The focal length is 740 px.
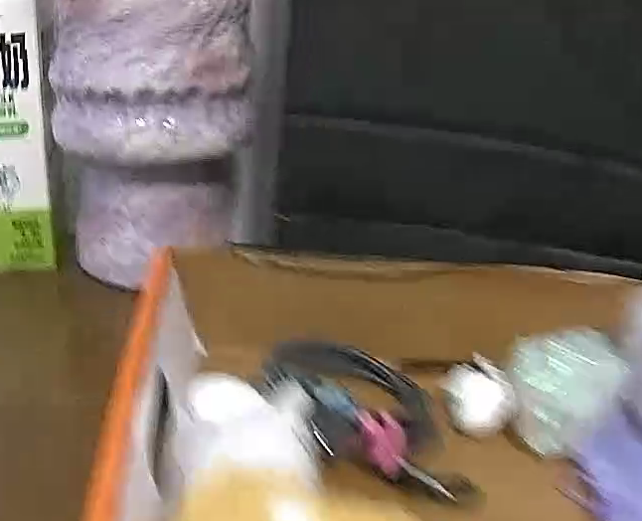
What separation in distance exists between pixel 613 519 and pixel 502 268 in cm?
14.9

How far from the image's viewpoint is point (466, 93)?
0.43 metres

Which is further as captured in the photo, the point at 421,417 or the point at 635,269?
the point at 635,269

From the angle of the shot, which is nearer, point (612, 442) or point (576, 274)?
point (612, 442)

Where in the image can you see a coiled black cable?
(353, 388)

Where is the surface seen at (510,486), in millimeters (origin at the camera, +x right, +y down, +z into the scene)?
(94, 106, 341)

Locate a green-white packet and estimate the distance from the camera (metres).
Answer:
(561, 388), 0.351 metres

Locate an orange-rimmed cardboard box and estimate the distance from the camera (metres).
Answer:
(109,457), 0.235 metres

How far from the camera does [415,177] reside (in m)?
0.45

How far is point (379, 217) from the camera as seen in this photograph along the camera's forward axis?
0.46m

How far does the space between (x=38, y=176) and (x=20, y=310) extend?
0.09 metres

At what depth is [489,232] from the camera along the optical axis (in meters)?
0.46

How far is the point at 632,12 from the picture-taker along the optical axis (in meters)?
0.40

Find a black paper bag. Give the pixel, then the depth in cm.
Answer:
[492,30], 41.6 cm

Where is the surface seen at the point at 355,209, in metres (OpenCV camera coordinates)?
(0.021, -0.032, 0.460)

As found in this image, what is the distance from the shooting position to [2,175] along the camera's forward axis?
1.544ft

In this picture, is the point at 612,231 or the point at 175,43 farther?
the point at 612,231

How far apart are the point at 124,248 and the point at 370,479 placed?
0.23 meters

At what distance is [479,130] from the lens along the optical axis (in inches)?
17.30

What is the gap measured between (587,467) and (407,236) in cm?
18.4

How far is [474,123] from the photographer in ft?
1.44
